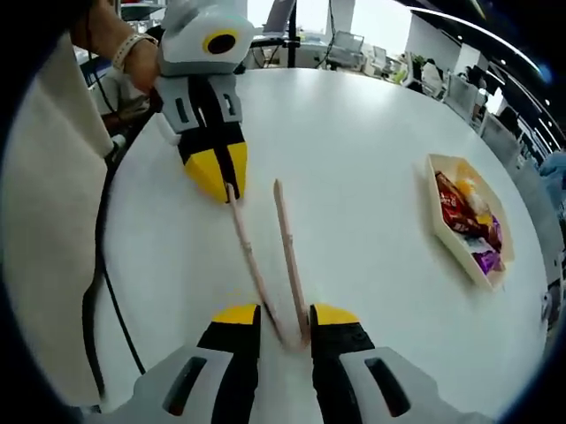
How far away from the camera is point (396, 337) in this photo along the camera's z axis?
110mm

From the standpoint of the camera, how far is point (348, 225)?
165 millimetres

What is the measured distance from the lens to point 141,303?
11.6 centimetres

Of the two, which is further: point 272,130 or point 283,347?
point 272,130

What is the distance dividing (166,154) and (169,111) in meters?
0.129

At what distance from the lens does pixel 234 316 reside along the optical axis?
0.291ft

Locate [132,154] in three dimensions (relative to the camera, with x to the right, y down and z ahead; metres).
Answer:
(-0.263, -0.110, 0.224)

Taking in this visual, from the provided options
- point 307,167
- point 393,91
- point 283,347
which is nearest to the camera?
point 283,347

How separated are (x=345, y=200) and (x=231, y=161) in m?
0.114

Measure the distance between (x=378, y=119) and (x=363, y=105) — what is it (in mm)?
61

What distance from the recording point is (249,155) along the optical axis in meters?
0.212

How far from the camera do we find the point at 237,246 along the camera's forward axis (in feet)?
0.495

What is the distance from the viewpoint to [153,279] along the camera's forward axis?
130mm

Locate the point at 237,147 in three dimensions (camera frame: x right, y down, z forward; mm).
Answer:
(-43, -62, 152)

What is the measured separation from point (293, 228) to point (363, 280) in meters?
0.074

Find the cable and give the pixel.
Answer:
(118, 314)

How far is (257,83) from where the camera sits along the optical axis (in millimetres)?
364

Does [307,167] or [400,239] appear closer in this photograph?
[400,239]
